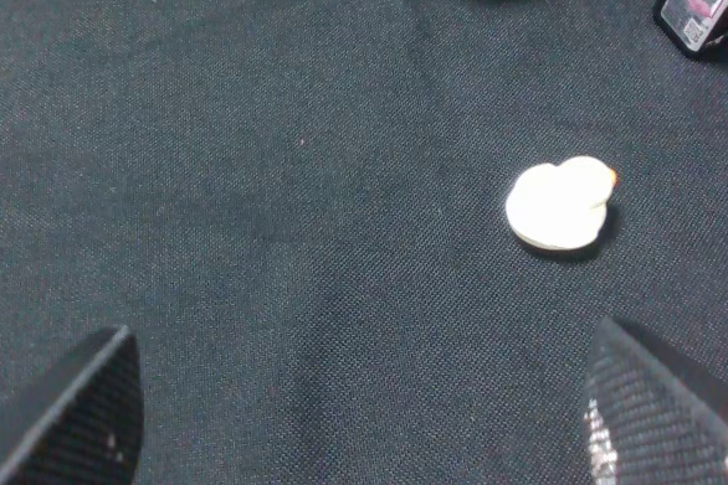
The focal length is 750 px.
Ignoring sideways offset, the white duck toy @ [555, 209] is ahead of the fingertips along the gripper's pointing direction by 22.1 centimeters.
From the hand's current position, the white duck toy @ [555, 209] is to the right.
